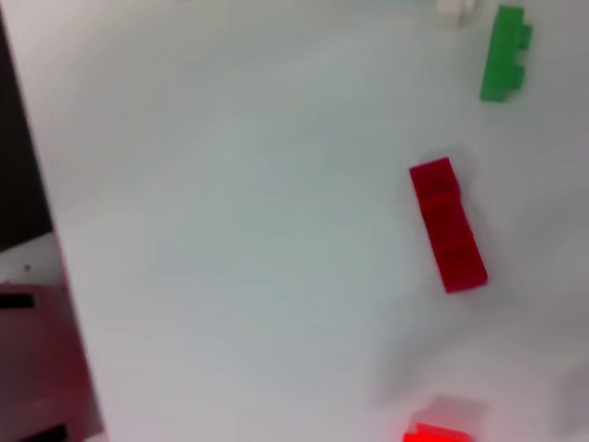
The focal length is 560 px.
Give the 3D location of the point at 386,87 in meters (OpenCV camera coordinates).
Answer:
(0.035, -0.056, 0.227)

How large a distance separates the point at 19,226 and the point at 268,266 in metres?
0.618

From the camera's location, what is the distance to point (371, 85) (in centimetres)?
22.9

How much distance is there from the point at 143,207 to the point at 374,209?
9.9 cm

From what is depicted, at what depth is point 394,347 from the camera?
0.705 ft

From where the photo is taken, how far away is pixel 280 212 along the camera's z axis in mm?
229

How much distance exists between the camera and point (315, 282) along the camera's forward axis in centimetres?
22.3

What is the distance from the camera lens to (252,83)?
0.238 m

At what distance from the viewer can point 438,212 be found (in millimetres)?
210

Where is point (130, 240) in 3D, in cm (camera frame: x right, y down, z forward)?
(-7.3, 0.7, 24.0)

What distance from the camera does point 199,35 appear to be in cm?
24.6

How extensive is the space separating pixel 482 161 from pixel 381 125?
4.2 centimetres

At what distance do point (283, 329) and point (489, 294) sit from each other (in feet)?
0.263

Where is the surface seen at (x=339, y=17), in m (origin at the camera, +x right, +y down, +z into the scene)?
(0.016, -0.087, 0.235)

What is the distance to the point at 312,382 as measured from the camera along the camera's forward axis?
219 mm

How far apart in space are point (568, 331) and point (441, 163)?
0.076 m

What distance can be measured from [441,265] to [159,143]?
0.424ft

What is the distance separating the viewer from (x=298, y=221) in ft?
0.747
